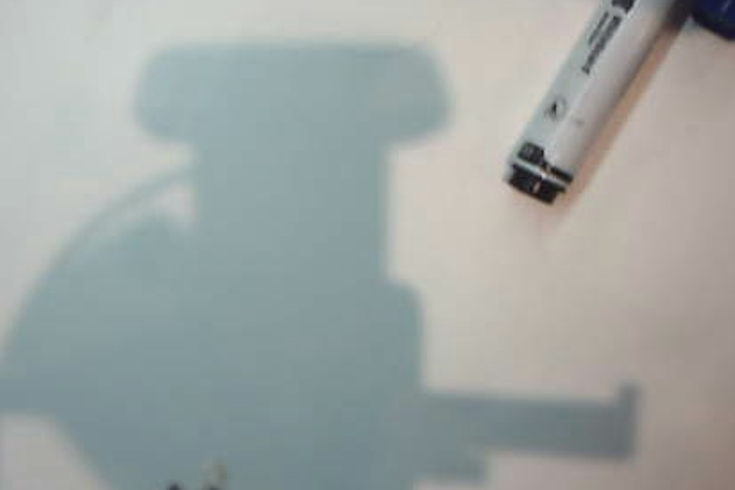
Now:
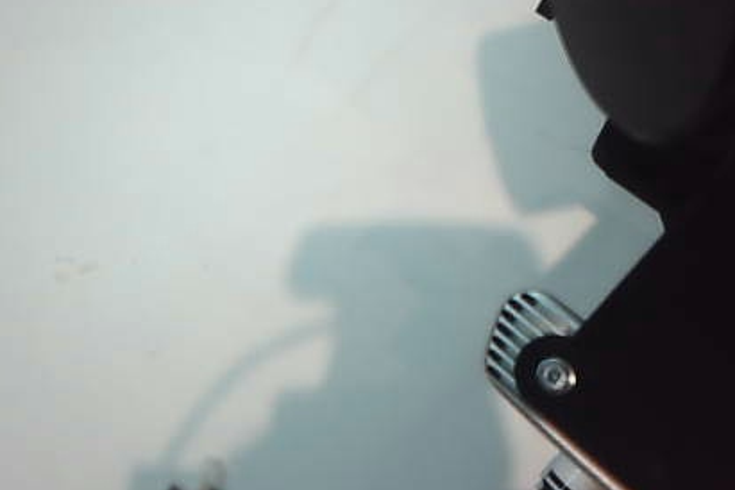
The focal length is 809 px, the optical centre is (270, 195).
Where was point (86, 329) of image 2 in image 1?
out of view
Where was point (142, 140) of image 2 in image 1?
out of view
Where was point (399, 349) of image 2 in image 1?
[213, 335]
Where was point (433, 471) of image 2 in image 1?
[275, 468]
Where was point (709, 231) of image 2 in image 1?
moved
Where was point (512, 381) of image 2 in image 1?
moved
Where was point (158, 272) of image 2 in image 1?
out of view
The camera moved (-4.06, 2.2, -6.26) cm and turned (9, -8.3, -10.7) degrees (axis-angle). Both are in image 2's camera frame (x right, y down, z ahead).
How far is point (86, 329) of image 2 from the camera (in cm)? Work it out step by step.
Match in image 1: out of view, so can't triangulate
Depth by eye ≈ 34.0 cm
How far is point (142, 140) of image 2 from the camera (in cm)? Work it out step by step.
Match in image 1: out of view, so can't triangulate
Depth by eye ≈ 34.4 cm
